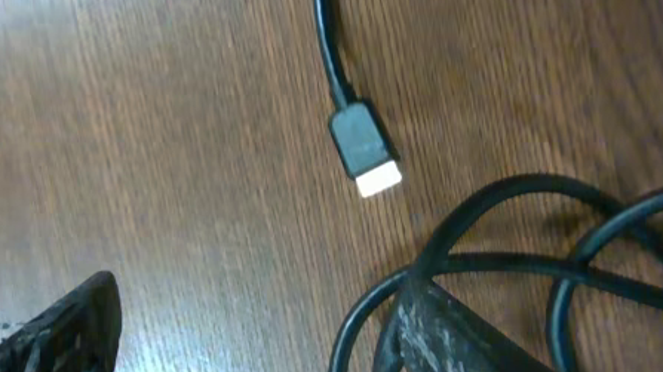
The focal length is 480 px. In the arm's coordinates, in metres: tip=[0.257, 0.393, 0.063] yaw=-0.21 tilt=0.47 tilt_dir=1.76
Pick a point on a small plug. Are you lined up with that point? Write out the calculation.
Small plug: at (364, 147)
Where the gripper would land: (304, 223)
Offset right in the picture ≈ 0.020 m
Offset up in the picture ≈ 0.029 m
Picture right, in the arm's axes = (cos(yaw), sin(yaw)) = (cos(-0.21), sin(-0.21)) = (0.978, -0.208)
Picture up, in the arm's axes = (-sin(yaw), cos(yaw)) = (0.208, 0.978)
Move = offset right × picture right + offset up × picture up = 0.020 × (0.978, -0.208) + 0.029 × (0.208, 0.978) = (0.026, 0.024) m
Goal = tip + move = (0.257, 0.393) + (0.026, 0.024) = (0.283, 0.417) m
Length of the move = √(0.026² + 0.024²) = 0.035 m
Lined up (within 0.02 m)? 0.035 ≥ 0.02, so no
